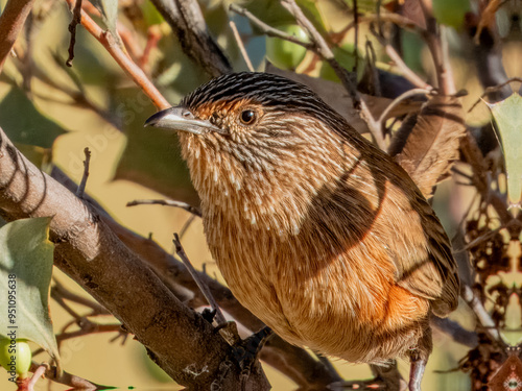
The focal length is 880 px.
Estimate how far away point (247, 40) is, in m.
0.227
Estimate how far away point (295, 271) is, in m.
0.178
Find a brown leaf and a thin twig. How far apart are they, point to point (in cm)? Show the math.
Brown leaf: at (430, 142), depth ≈ 21.7 cm
Thin twig: at (199, 282), depth ≈ 19.8 cm
Gap across the image ≈ 6.4 cm
Depth gap = 21.7 - 19.8 = 1.9 cm
Straight-line distance = sqrt(gap across the image^2 + depth gap^2) = sqrt(6.4^2 + 1.9^2) = 6.7 cm
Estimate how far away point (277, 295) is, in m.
0.183
